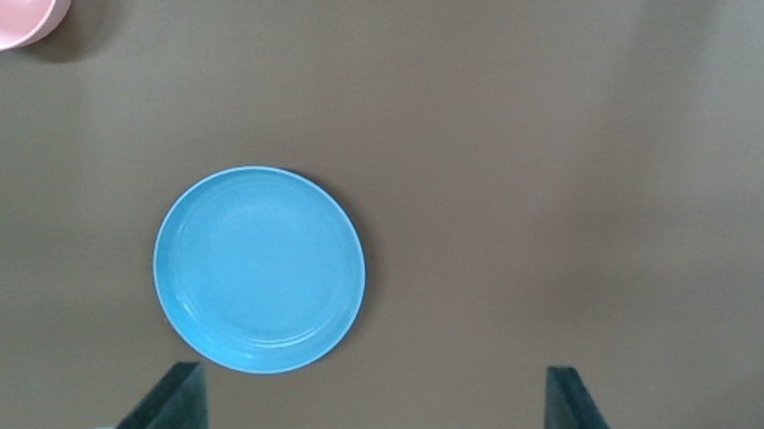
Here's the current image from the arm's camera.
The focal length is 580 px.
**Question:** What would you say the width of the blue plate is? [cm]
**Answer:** 19.9 cm

